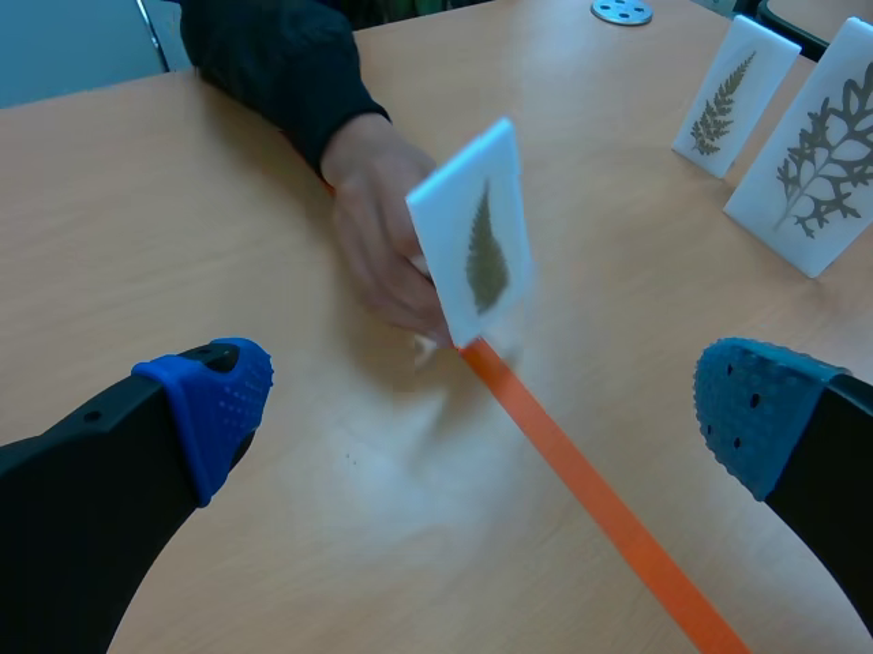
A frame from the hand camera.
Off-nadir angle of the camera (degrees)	37 degrees
